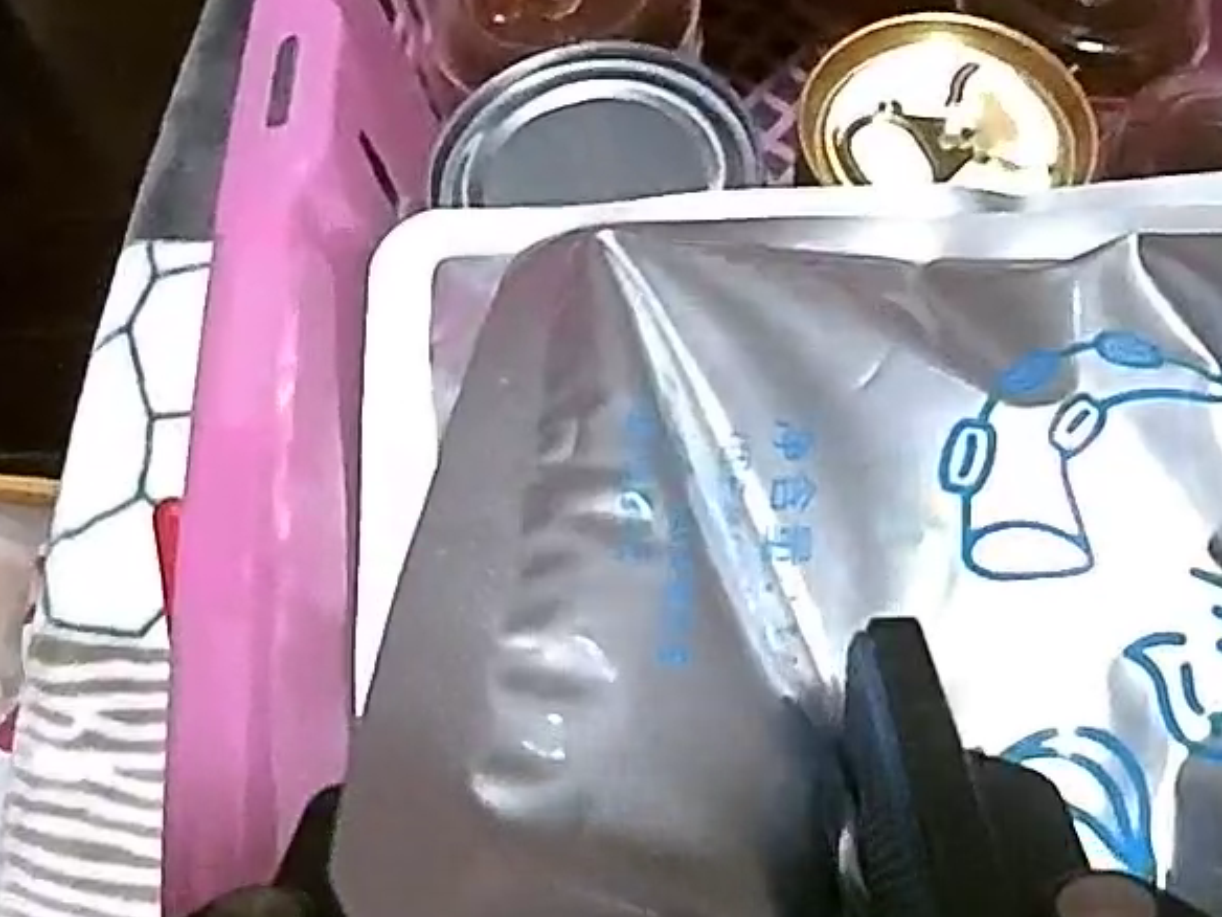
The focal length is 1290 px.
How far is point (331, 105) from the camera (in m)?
0.17
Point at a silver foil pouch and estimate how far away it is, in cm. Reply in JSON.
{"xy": [846, 534], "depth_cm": 12.8}
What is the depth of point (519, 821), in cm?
8.6
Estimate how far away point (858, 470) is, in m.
0.13
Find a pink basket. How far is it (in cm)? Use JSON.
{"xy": [281, 116], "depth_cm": 16.5}
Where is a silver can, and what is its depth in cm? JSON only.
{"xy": [584, 147], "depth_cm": 19.1}
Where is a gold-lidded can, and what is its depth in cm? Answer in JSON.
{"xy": [940, 126], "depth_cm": 19.6}
